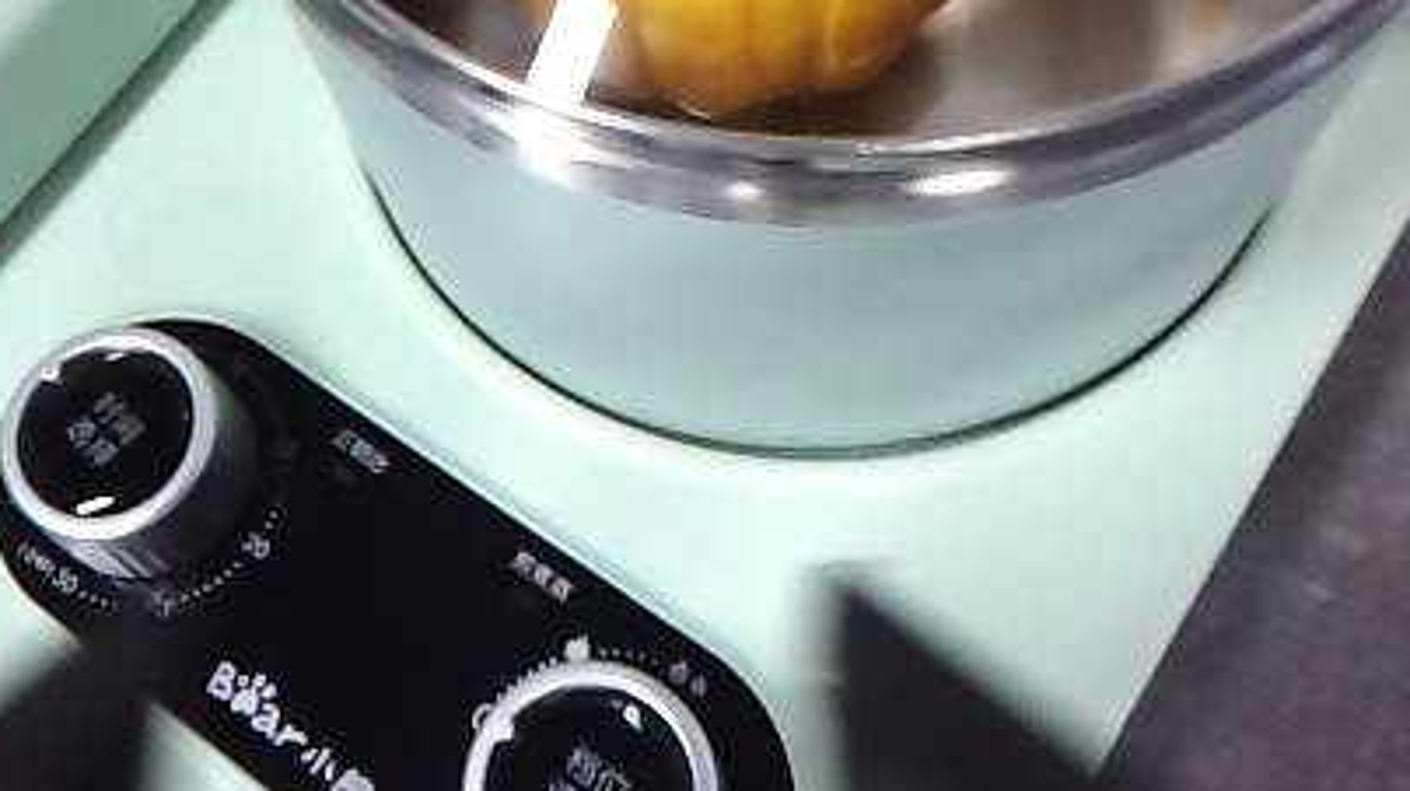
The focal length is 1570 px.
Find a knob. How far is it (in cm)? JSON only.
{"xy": [127, 446], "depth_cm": 22.9}
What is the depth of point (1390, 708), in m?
0.26
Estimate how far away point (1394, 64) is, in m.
0.25
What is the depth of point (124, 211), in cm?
27.1
